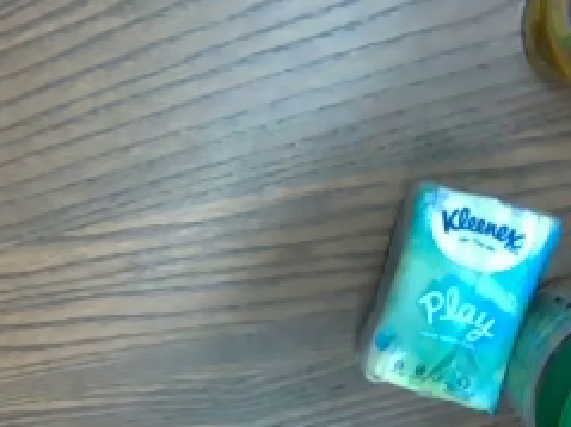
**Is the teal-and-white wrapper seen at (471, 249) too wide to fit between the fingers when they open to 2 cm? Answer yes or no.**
yes

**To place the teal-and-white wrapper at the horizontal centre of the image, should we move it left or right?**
left

